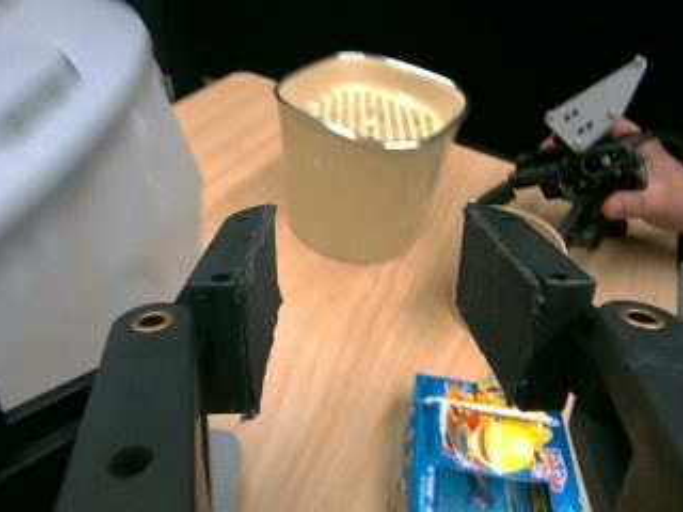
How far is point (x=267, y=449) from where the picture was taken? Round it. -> about 11 in
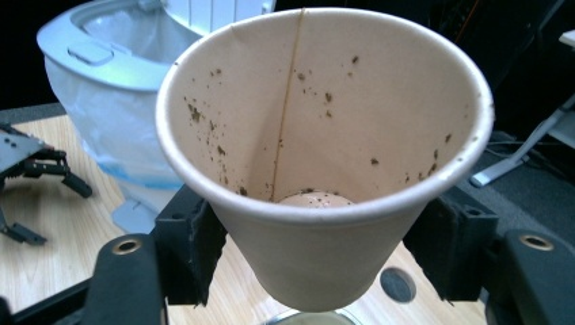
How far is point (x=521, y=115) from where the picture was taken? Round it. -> about 70 in
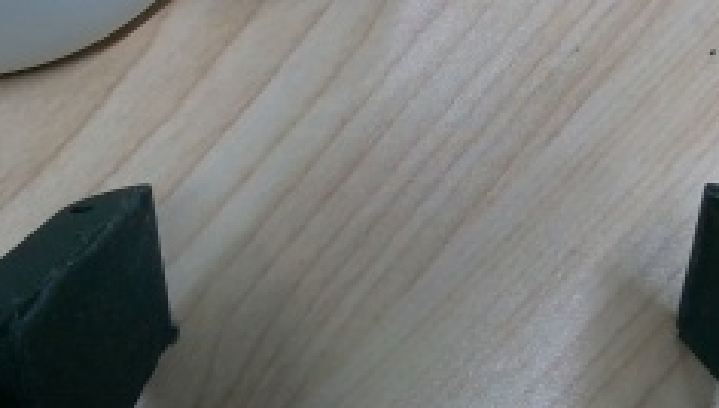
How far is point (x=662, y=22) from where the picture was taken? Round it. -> about 5 in
